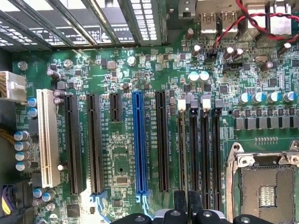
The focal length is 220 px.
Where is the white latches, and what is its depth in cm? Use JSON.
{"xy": [181, 104], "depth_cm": 18.5}
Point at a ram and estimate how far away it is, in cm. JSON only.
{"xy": [184, 161], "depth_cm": 20.2}
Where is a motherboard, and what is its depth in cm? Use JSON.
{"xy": [120, 166], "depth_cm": 20.6}
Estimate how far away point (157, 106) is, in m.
0.197
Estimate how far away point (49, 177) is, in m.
0.190
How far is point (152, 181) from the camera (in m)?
0.206
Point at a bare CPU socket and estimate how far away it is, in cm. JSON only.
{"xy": [269, 192], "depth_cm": 20.5}
